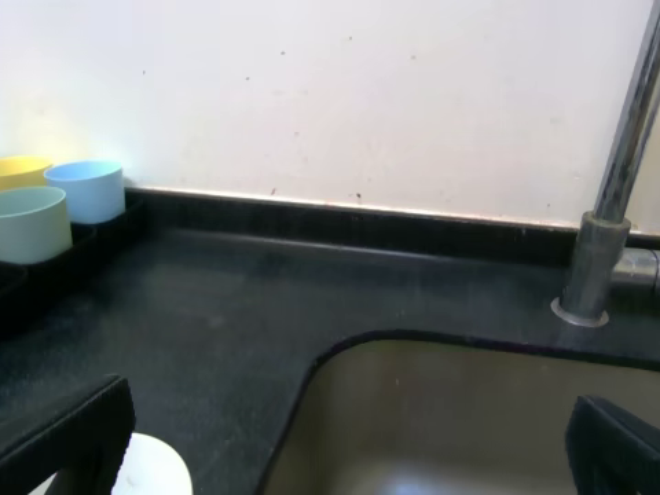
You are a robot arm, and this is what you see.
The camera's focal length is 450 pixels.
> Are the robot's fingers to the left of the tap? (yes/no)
yes
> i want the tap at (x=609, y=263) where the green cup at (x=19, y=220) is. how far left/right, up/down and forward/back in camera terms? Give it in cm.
left 50.7 cm, up 3.7 cm, forward 0.7 cm
